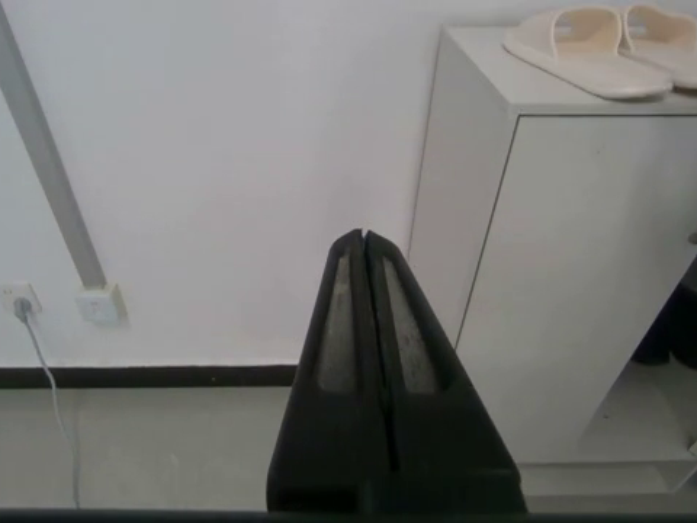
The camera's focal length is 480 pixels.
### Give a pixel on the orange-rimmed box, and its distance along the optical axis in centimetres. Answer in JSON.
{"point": null, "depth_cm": null}

### Locate the cabinet with one point. Answer in JSON.
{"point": [559, 291]}

### What's the depth to pixel (238,92) (centimetres)? Answer in JSON.
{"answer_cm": 54.9}

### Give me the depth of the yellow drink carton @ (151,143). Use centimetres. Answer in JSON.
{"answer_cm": null}

### what depth is pixel (601,474) at
Use centimetres. Answer in JSON.
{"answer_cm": 83.2}

